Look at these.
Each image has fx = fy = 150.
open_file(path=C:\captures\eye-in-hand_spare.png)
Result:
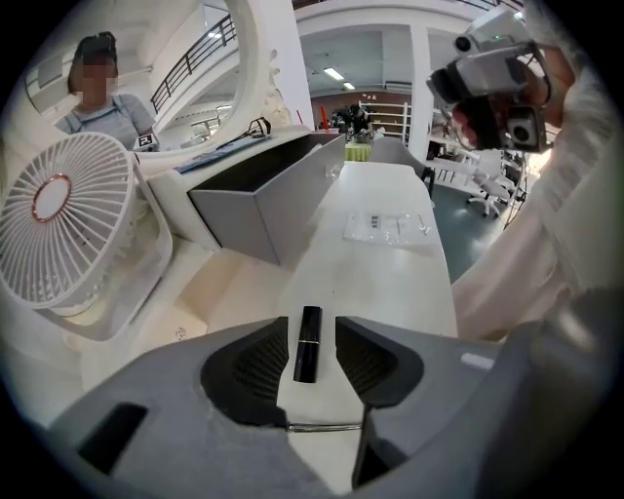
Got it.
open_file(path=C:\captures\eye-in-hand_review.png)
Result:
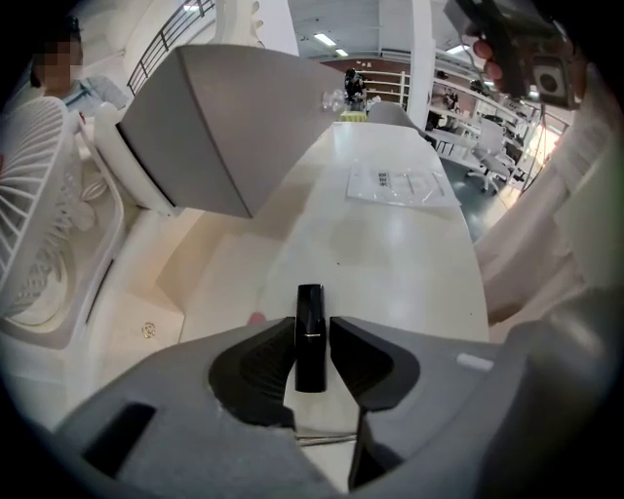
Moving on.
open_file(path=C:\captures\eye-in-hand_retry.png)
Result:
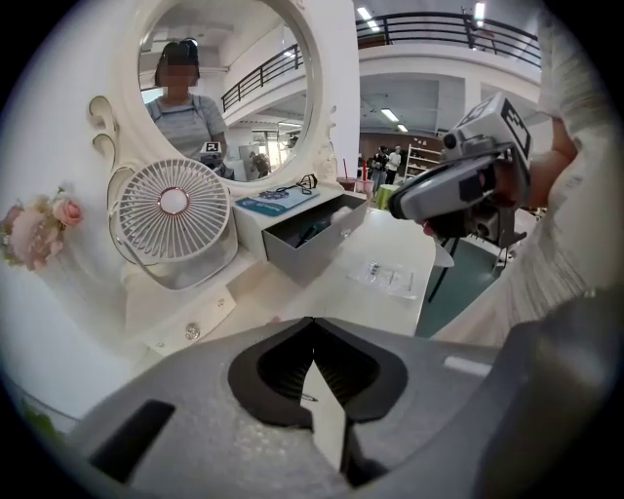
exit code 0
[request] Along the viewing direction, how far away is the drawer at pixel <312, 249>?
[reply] 200 mm
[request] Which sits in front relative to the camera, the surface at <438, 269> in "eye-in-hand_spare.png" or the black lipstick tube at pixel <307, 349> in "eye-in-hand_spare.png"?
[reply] the black lipstick tube at pixel <307, 349> in "eye-in-hand_spare.png"
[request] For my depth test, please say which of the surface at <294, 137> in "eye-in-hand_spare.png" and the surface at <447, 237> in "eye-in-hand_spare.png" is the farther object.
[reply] the surface at <447, 237> in "eye-in-hand_spare.png"
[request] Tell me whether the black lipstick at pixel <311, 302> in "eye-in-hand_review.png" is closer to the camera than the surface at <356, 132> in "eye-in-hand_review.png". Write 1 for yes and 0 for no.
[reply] 1
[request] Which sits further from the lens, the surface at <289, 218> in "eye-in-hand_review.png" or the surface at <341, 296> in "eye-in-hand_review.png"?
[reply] the surface at <289, 218> in "eye-in-hand_review.png"
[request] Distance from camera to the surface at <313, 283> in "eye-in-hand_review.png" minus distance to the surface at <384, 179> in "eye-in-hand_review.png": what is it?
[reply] -71 mm
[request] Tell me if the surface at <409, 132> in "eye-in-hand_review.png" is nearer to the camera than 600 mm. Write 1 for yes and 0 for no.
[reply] 1
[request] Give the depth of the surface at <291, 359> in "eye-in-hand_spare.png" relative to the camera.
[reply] 132 mm
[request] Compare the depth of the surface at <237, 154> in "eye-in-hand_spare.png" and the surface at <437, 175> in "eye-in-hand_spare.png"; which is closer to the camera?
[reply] the surface at <237, 154> in "eye-in-hand_spare.png"
